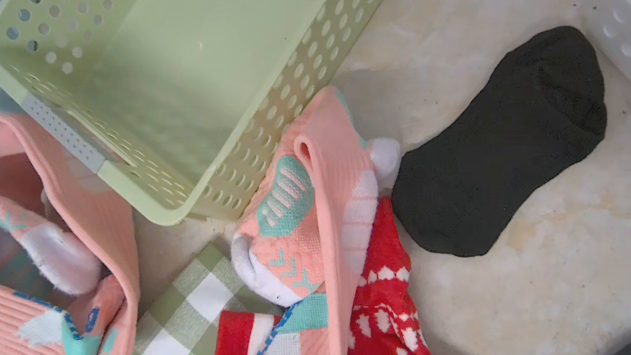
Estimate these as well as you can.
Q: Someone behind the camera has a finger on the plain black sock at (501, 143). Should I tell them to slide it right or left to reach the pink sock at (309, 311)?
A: Left.
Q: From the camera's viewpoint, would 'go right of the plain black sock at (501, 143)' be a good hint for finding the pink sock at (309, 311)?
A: No.
